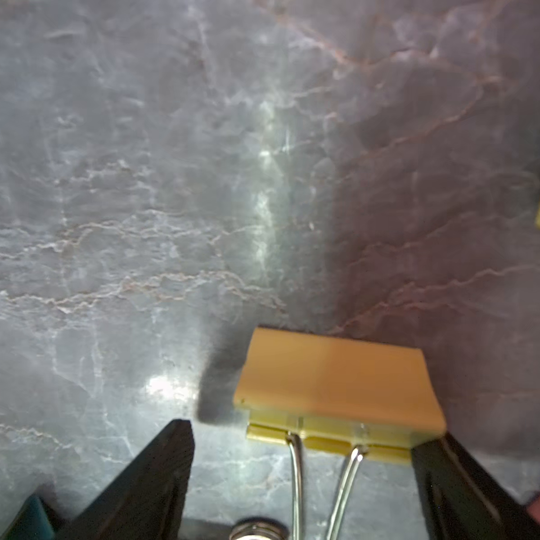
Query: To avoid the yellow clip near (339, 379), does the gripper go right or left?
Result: left
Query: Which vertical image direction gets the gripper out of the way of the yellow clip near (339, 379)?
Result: down
